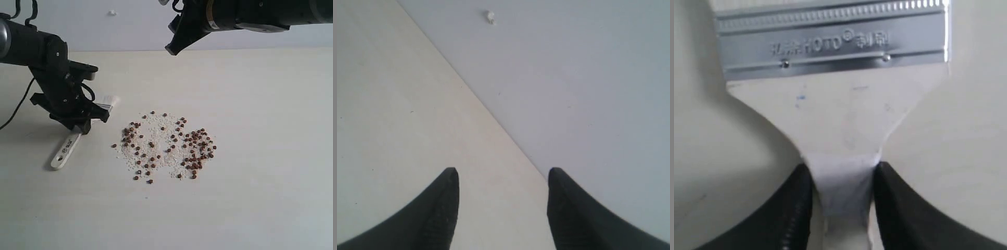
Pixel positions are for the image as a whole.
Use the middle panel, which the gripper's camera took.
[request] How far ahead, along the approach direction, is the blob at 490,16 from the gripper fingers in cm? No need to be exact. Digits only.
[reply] 30
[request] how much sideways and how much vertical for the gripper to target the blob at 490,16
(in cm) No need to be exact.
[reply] 1 left, 7 up
